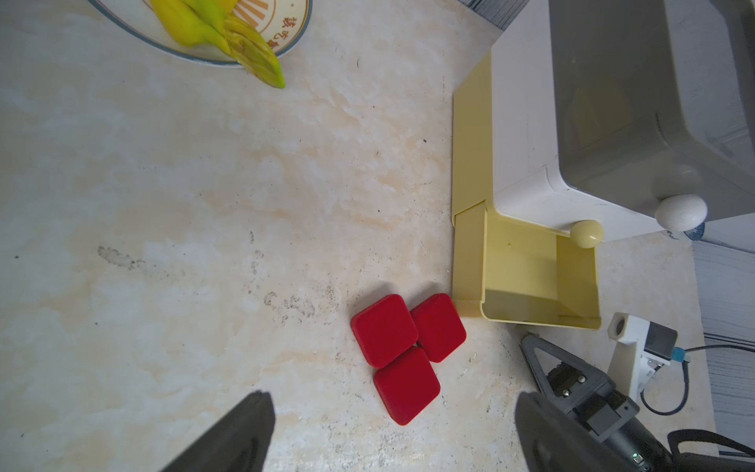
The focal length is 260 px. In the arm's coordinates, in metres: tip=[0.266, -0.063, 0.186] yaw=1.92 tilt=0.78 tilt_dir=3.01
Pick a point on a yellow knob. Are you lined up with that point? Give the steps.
Yellow knob: at (586, 230)
Spot straight below the gripper: (310, 342)
Offset right in the image ≈ 0.251 m
Offset up in the image ≈ 0.103 m
Image right, in the arm's axes = (cos(yaw), sin(yaw)) = (cos(1.92), sin(1.92)) = (-0.342, 0.940)
Image up, in the arm's axes = (-sin(yaw), cos(yaw)) = (-0.940, -0.342)
Move = offset right * image right + offset up * image up = 0.251 * (-0.342, 0.940) + 0.103 * (-0.940, -0.342) = (-0.183, 0.201) m
New position = tip + move = (0.266, -0.063) + (-0.183, 0.201) = (0.083, 0.138) m
Length of the move = sqrt((-0.183)^2 + 0.201^2) = 0.272 m
Lined up (within 0.02 m)? 0.272 >= 0.02, so no
